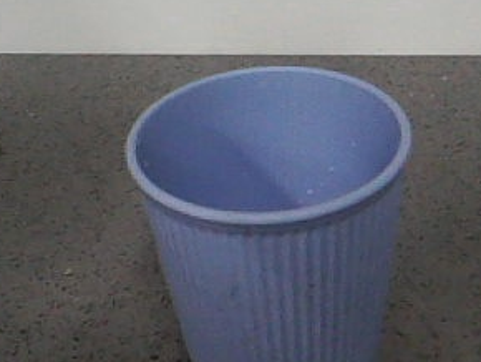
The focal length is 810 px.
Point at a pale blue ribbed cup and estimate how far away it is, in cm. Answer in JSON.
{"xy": [267, 166], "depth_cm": 27.5}
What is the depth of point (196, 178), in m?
0.27
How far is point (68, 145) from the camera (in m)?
0.44
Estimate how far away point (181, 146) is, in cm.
25.9
